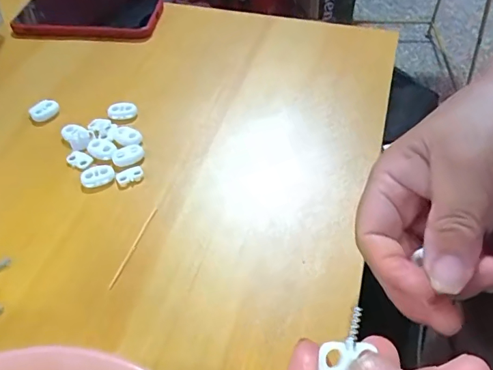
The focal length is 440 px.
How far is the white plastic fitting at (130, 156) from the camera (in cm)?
30.9
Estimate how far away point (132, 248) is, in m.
0.268
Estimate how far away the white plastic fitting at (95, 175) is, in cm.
29.9
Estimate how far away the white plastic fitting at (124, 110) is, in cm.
34.1
